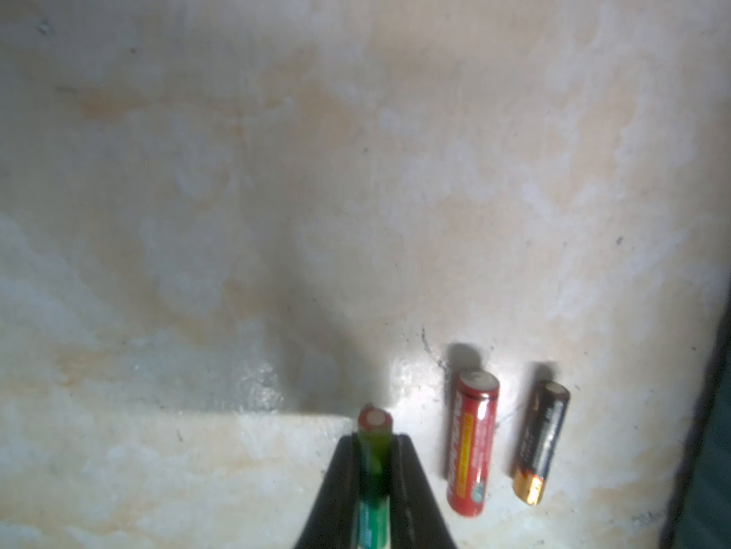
Can you tell how far the red battery near 472,441 is from the camera? Measure in mm.

Roughly 98mm.

Can you tell how far the green battery near 374,456 is from the camera? Measure in mm.

Roughly 82mm.

Can you tell how far the black battery near 540,441 is from the camera? Measure in mm.

Roughly 104mm.

Can you tell how far the spot at 173,239 is from the camera? Measure in mm.

Roughly 92mm.

Can you tell how far the spot at 477,45 is from the camera? Measure in mm.

Roughly 82mm.

Can you tell how far the spot at 426,215 is from the camera? Measure in mm.

Roughly 92mm.

Depth reading at the spot at 125,414? Measure in mm.

Maybe 104mm.

